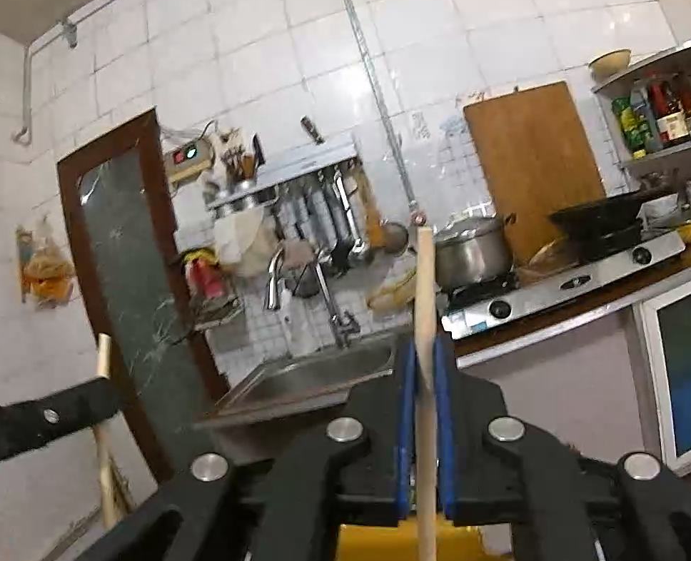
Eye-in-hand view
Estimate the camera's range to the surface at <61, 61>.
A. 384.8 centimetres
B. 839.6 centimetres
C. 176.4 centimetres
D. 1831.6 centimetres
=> C
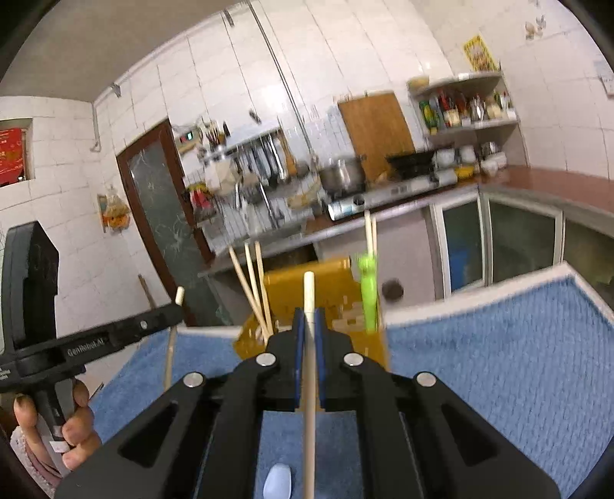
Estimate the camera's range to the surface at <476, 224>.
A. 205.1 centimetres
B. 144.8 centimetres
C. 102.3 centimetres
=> C
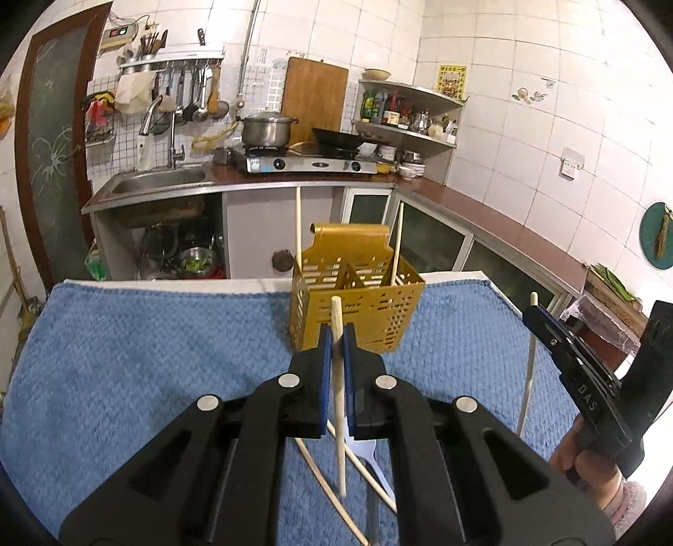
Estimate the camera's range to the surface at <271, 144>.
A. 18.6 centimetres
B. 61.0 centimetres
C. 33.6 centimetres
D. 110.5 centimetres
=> D
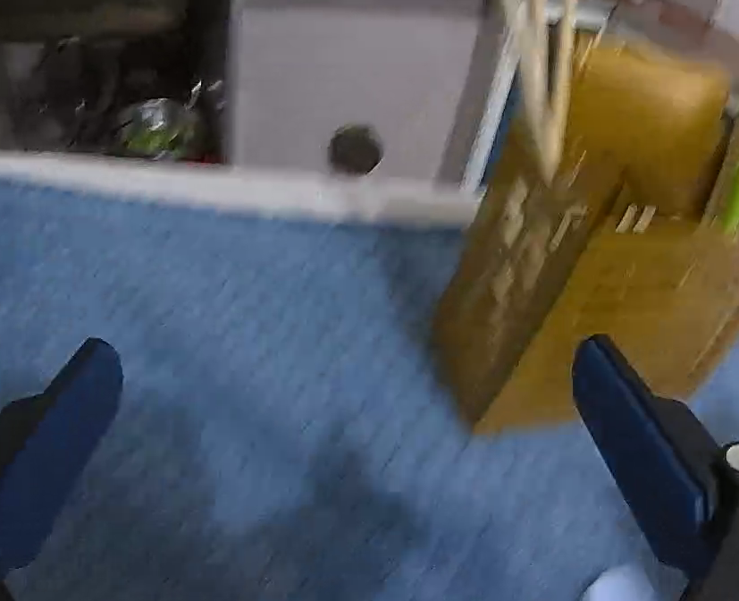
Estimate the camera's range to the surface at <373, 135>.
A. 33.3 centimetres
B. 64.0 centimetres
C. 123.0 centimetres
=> C
